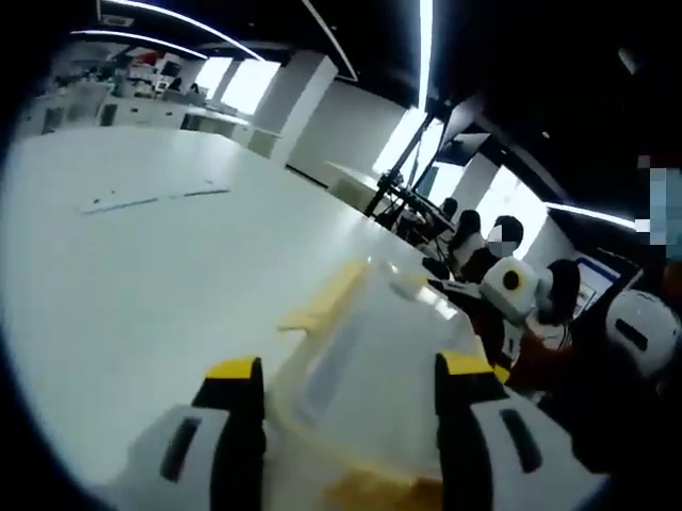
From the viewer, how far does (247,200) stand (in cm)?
38.8

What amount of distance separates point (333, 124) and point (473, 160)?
10.904 feet

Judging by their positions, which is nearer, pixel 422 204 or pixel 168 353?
pixel 168 353

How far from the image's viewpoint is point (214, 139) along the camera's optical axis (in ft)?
2.38

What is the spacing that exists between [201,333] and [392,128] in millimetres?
5161

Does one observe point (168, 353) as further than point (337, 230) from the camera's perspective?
No

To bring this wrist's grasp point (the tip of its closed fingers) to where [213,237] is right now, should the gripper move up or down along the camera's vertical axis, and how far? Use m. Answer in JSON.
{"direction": "up", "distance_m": 0.072}

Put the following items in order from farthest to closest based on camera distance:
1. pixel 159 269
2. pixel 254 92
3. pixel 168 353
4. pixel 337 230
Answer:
1. pixel 254 92
2. pixel 337 230
3. pixel 159 269
4. pixel 168 353

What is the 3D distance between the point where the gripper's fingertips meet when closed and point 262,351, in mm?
75

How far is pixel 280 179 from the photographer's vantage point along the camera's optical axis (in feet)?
2.12

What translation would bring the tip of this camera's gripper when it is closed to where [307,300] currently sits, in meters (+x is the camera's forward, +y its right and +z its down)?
(0.119, -0.039, 0.000)

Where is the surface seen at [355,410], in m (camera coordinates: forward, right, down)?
(0.141, 0.008, 0.119)

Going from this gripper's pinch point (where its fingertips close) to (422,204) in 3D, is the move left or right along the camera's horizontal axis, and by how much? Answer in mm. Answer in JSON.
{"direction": "right", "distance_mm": 291}

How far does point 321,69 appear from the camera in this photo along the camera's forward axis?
127.04 inches

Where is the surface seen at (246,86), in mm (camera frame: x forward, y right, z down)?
(3796, -2310, -3980)

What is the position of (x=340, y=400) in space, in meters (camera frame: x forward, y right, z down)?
(0.144, -0.003, 0.110)

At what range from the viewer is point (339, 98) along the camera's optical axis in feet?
14.16

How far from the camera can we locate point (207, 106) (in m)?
3.46

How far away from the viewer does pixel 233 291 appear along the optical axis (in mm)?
196

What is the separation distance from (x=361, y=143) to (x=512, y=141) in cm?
321.6

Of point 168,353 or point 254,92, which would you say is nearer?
point 168,353

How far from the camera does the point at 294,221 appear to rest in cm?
41.3

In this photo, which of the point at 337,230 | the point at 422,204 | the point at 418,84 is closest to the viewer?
the point at 337,230

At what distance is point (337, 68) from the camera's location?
11.661 ft

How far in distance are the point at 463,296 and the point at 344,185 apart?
2554 mm

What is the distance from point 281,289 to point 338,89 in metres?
5.63

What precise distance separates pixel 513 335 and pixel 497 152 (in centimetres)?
519.8
